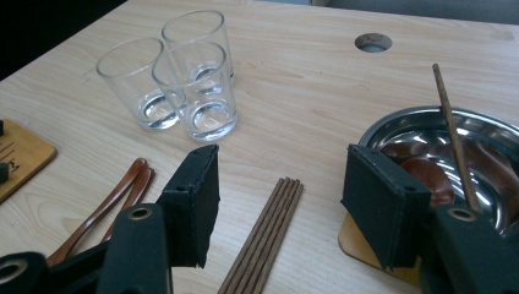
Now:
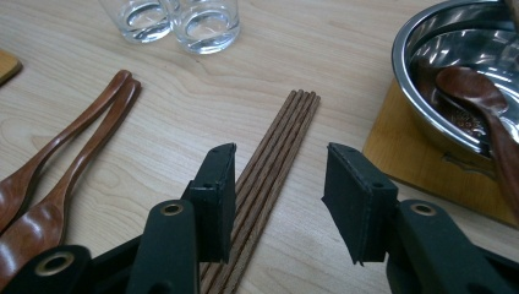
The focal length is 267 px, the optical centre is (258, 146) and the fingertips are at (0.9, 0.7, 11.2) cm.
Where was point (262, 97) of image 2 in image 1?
[255, 183]
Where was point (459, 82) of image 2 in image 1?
[420, 171]
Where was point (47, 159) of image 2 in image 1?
[76, 243]
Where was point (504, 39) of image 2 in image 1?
[448, 138]
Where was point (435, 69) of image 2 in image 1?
[401, 158]
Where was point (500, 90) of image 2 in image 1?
[448, 176]
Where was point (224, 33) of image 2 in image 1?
[225, 123]
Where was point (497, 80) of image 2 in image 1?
[446, 169]
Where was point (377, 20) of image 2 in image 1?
[353, 108]
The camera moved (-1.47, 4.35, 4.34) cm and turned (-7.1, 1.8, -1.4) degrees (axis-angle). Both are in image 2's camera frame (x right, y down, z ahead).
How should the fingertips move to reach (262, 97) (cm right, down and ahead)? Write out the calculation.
In image 1: (255, 183)
Lens distortion: small
Without the rotation = (255, 183) rotated by (7.1, -1.8, 1.4) degrees = (246, 150)
Shift in y = 150 - 97 = 53 px
Pixels from centre = 150 - 146 = 4 px
Depth = (focal length * move down - pixels from centre * move ahead) / shift = (267 * 4.35 - 4 * 4.34) / 53 = (1161.45 - 17.36) / 53 = 1144.09 / 53 = 21.6 cm
Right of the camera = (x - centre x) * depth / focal length = (262 - 258) * 21.6 / 267 = 0.3 cm
Down from the camera = (y - centre y) * depth / focal length = (97 - 146) * 21.6 / 267 = -4.0 cm
From the fingertips = (right, down, depth) - fingertips = (0.3, -4.0, 21.6) - (0.9, 0.7, 11.2) = (-0.6, -4.7, 10.4) cm
Would closing now pinch that exact spot? no
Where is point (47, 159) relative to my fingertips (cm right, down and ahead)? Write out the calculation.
In image 1: (76, 243)
Lens distortion: small
Without the rotation = (76, 243) rotated by (7.1, -1.8, 1.4) degrees = (68, 204)
Shift in y = 204 - 159 = 45 px
Pixels from centre = 204 - 146 = 58 px
Depth = (focal length * move down - pixels from centre * move ahead) / shift = (267 * 4.35 - 58 * 4.34) / 45 = (1161.45 - 251.72) / 45 = 909.73 / 45 = 20.2 cm
Right of the camera: about -16.2 cm
Down from the camera: about 1.0 cm
From the fingertips = (right, down, depth) - fingertips = (-16.2, 1.0, 20.2) - (0.9, 0.7, 11.2) = (-17.1, 0.3, 9.0) cm
Would closing now pinch that exact spot? no
